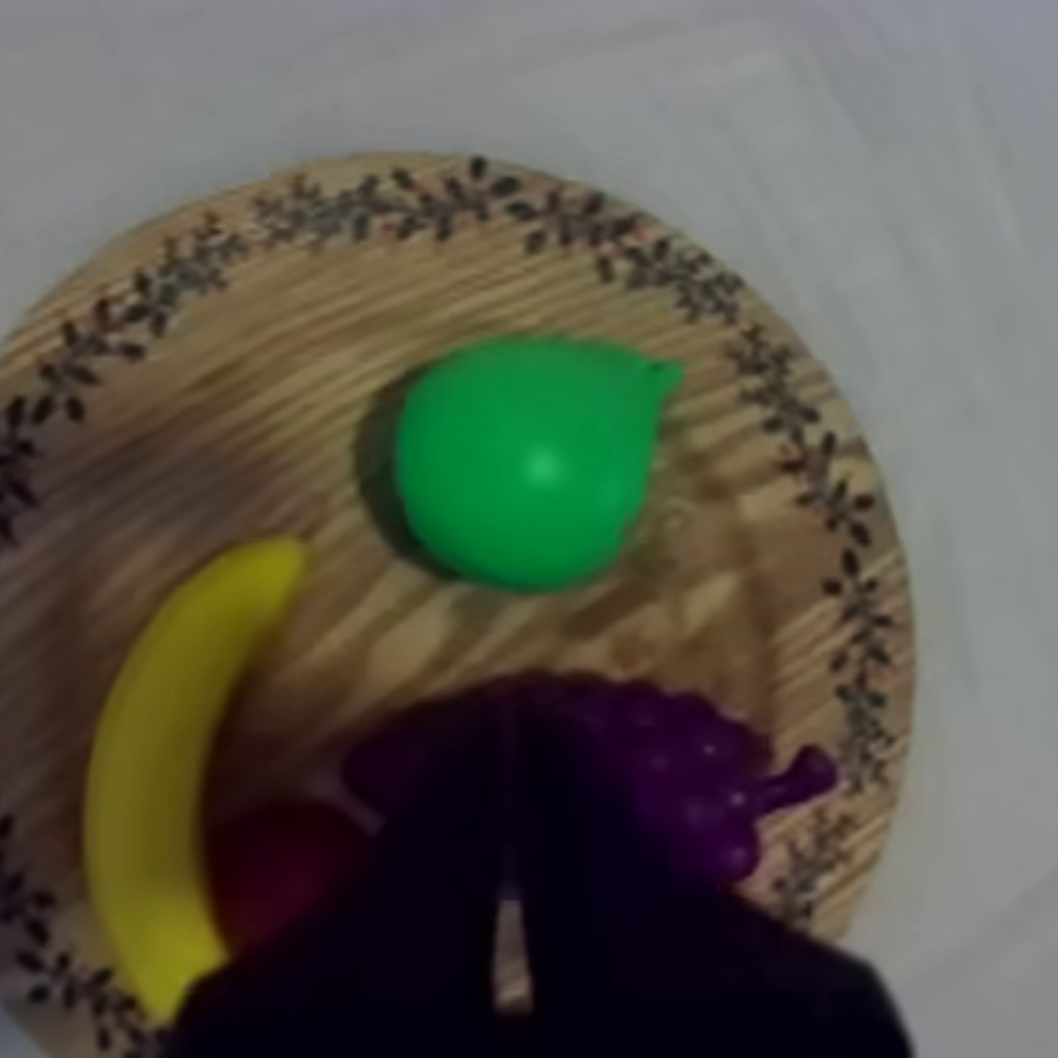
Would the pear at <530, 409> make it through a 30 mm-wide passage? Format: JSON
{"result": false}
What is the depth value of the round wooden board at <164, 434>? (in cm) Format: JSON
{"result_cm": 31.5}
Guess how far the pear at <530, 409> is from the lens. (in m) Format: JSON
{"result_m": 0.283}
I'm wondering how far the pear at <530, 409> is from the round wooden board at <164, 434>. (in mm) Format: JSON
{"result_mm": 112}
